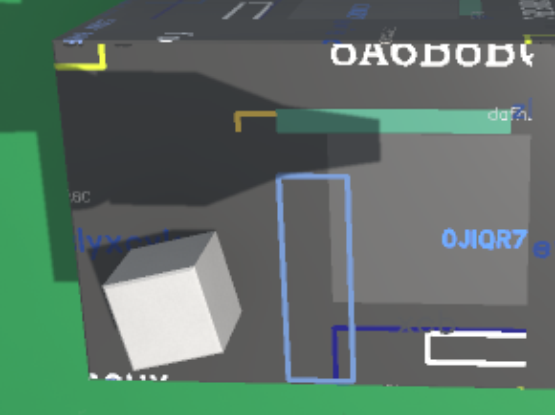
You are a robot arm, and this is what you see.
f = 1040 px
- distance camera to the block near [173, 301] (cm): 24
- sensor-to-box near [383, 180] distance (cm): 25
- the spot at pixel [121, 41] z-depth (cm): 25
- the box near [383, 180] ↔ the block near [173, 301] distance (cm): 6
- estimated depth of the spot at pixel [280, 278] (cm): 26
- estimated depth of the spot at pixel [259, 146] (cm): 25
